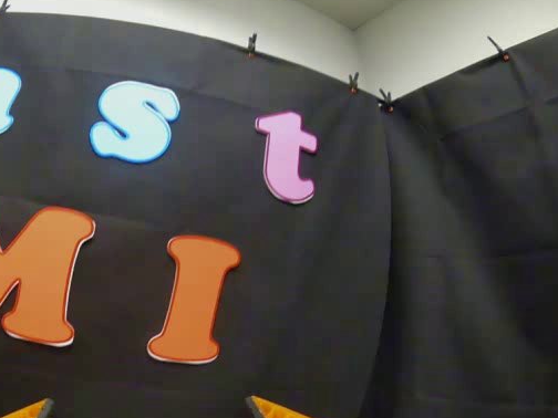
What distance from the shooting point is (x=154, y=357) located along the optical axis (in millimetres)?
618

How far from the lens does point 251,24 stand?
231.0cm

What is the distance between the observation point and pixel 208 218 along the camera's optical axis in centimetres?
75.4

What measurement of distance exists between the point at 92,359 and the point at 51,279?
0.655ft

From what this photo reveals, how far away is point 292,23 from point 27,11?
222.5cm

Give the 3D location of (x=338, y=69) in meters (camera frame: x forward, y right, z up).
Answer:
(2.639, 0.540, 1.234)

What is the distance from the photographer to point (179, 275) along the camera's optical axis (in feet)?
2.258

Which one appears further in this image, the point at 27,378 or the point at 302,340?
the point at 302,340

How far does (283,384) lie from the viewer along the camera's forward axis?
29.04 inches

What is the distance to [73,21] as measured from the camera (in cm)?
78.0

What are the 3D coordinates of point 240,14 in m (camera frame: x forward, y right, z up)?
(2.289, -0.132, 1.613)

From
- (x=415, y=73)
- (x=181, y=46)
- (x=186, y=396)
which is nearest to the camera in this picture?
(x=186, y=396)

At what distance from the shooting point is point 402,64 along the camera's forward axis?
2.468m

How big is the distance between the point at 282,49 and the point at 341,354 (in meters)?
2.298

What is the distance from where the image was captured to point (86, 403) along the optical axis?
529 millimetres

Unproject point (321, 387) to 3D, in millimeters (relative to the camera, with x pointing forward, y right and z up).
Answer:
(782, 135, -477)

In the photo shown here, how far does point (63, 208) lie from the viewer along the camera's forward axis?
0.611m

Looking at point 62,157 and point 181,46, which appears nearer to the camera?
point 62,157

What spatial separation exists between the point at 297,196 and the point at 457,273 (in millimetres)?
464

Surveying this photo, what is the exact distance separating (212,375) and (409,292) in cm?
55.2

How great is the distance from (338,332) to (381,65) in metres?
2.569

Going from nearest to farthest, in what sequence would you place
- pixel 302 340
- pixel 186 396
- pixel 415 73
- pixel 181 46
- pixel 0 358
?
pixel 0 358
pixel 186 396
pixel 302 340
pixel 181 46
pixel 415 73

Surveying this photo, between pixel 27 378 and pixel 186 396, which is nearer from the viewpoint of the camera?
pixel 27 378
